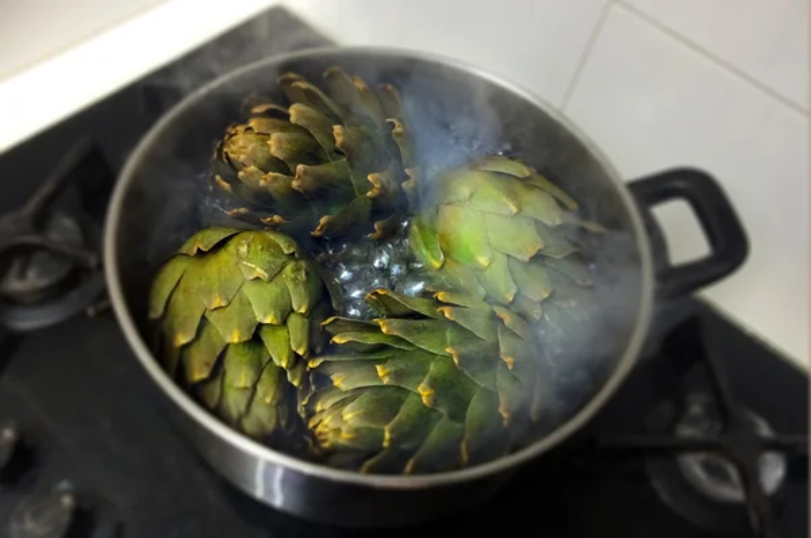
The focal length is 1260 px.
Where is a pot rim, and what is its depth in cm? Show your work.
Location: (339, 472)
Endpoints: (104, 249), (644, 330)
Size in the image = sqrt((644 - 104)**2 + (330 - 249)**2) = 546 px
True size ~ 24.0 cm
Depth = focal length * true size / size in the image = 1260 * 24.0 / 546 = 55.4 cm
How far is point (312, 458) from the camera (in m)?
0.551
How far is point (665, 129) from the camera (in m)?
0.759
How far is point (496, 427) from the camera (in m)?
0.551
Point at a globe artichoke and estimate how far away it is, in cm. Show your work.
Location: (427, 384)
Endpoints: (306, 408), (549, 362)
Size in the image = sqrt((549 - 306)**2 + (408 - 362)**2) = 247 px
True size ~ 10.3 cm
Depth = focal length * true size / size in the image = 1260 * 10.3 / 247 = 52.5 cm
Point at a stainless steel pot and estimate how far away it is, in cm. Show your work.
Location: (445, 135)
Endpoints: (110, 292), (731, 216)
Size in the image = sqrt((731 - 110)**2 + (292 - 216)**2) = 626 px
True size ~ 30.0 cm
Depth = focal length * true size / size in the image = 1260 * 30.0 / 626 = 60.4 cm
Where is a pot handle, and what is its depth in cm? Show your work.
Location: (708, 219)
Endpoints: (669, 170), (713, 281)
Size in the image = sqrt((713 - 669)**2 + (281 - 170)**2) = 119 px
True size ~ 6.6 cm
Depth = focal length * true size / size in the image = 1260 * 6.6 / 119 = 69.9 cm
